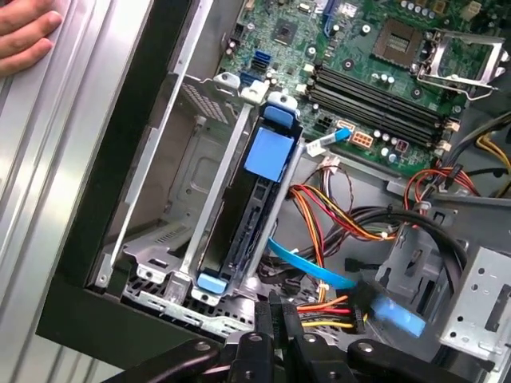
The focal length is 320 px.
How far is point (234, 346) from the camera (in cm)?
11.3
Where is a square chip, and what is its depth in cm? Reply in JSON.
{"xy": [398, 43], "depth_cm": 31.2}
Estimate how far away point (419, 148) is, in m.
0.32
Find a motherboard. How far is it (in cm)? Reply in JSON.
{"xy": [346, 57], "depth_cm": 31.5}
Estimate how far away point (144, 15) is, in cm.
33.6
